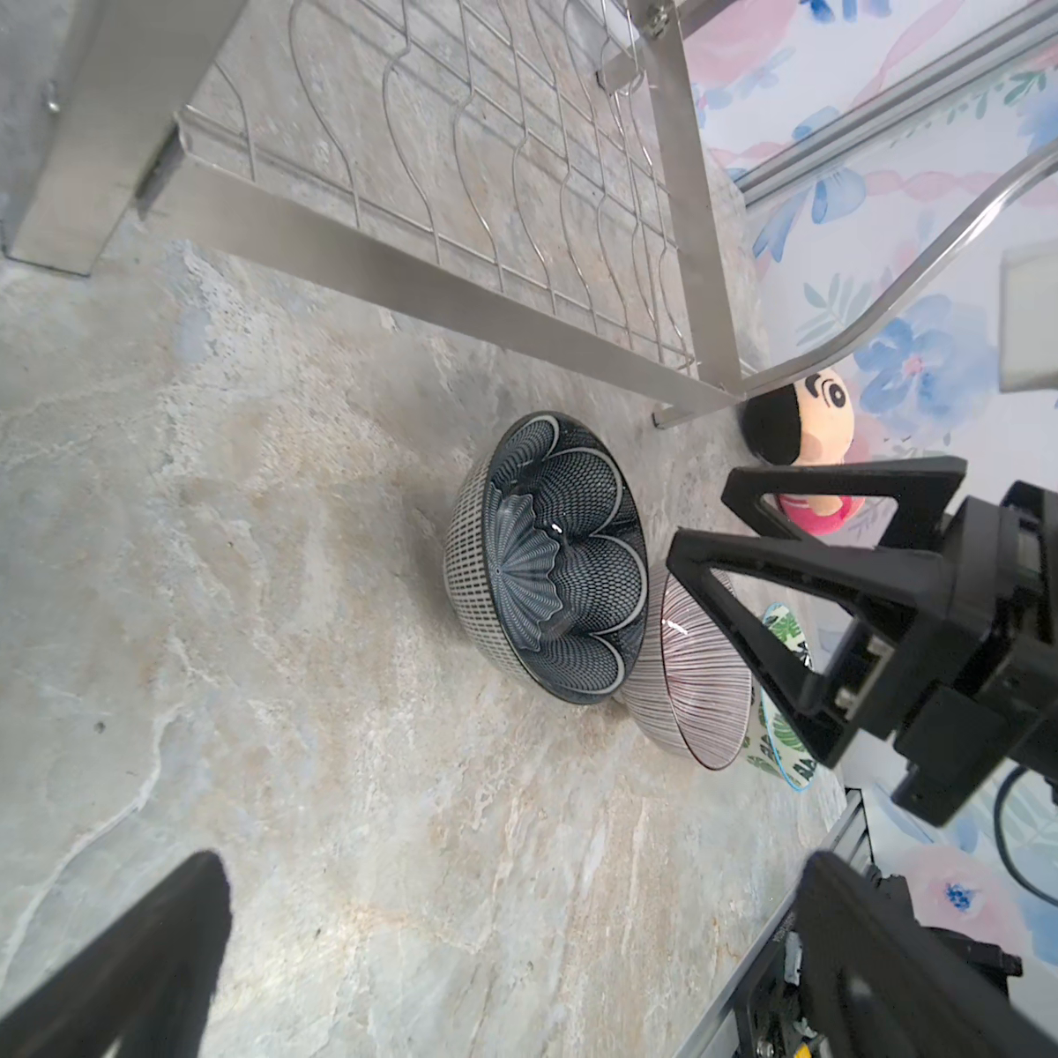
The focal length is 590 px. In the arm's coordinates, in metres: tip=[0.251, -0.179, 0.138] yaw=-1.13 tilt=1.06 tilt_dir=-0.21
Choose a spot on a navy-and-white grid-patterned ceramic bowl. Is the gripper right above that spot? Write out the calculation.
Navy-and-white grid-patterned ceramic bowl: pixel (547, 582)
Where the gripper would land: (195, 818)
Offset right in the picture: about 0.145 m
Offset up in the picture: about 0.090 m
Picture right, in the arm's axes = (cos(yaw), sin(yaw)) = (cos(-1.13), sin(-1.13)) = (0.427, -0.904)
Picture up, in the arm's axes = (-sin(yaw), cos(yaw)) = (0.904, 0.427)
Move = offset right * picture right + offset up * picture up = 0.145 * (0.427, -0.904) + 0.090 * (0.904, 0.427) = (0.143, -0.093) m
Target = tip + move = (0.251, -0.179) + (0.143, -0.093) = (0.394, -0.272) m
Distance to move = sqrt(0.143^2 + (-0.093)^2) = 0.171 m
Lined up (within 0.02 m)? 0.171 >= 0.02, so no
